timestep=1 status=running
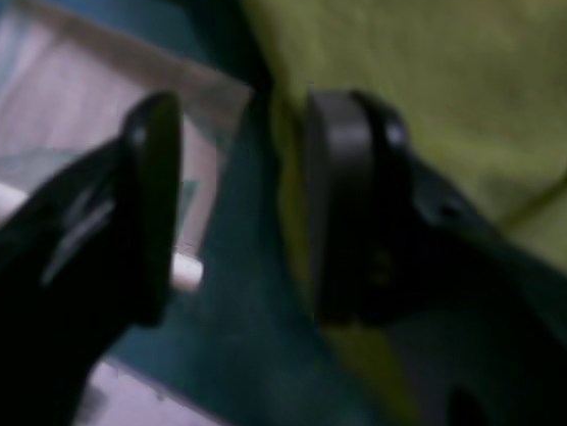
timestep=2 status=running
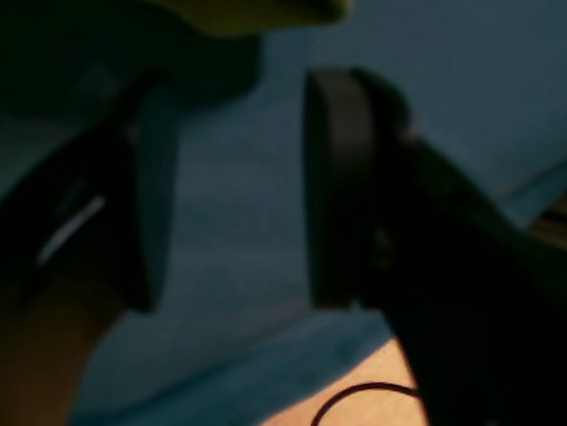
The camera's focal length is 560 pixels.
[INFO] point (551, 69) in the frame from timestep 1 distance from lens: 32.6 cm
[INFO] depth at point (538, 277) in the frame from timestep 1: 6.9 cm
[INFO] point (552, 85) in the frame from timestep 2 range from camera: 20.6 cm
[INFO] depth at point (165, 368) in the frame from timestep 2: 17.7 cm
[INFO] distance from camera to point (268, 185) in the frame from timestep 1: 28.0 cm
